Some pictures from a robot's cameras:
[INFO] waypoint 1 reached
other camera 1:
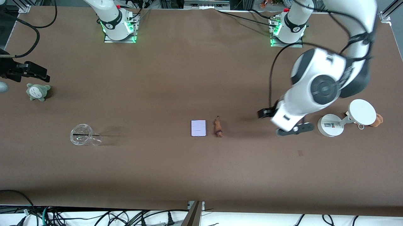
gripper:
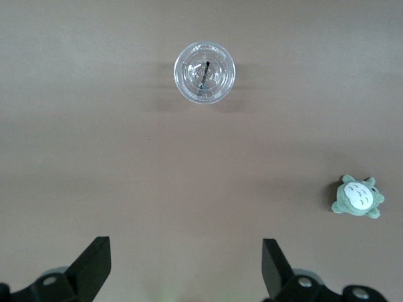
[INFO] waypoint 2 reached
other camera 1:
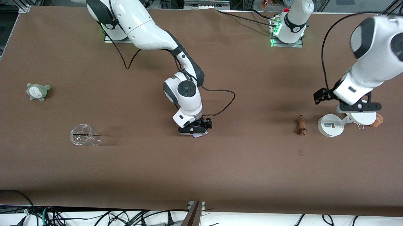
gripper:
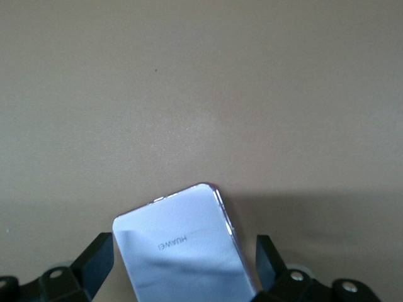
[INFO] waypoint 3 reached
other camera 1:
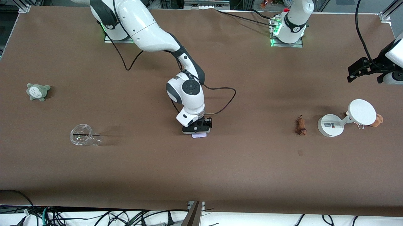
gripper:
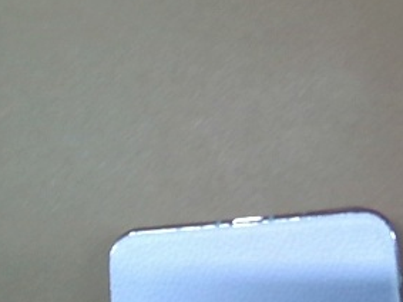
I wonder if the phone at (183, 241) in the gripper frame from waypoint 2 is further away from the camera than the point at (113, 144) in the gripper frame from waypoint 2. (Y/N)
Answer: N
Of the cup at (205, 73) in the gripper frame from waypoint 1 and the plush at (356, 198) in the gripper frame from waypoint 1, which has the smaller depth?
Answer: the cup
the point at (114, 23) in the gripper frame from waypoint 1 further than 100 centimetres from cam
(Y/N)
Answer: N
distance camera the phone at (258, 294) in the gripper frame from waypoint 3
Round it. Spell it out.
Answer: fourteen centimetres
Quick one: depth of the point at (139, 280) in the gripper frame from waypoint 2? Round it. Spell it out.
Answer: sixteen centimetres
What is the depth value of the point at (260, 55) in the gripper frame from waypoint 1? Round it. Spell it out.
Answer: fifty-four centimetres
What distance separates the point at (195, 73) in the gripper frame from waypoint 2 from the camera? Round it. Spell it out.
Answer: eighteen centimetres
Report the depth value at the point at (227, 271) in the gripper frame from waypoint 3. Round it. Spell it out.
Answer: fourteen centimetres
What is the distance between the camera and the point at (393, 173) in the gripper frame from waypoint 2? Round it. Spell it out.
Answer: sixteen centimetres
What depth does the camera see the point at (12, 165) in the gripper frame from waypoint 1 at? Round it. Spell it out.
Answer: sixty-one centimetres
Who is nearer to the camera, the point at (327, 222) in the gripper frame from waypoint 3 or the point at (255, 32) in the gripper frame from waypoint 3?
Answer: the point at (327, 222) in the gripper frame from waypoint 3
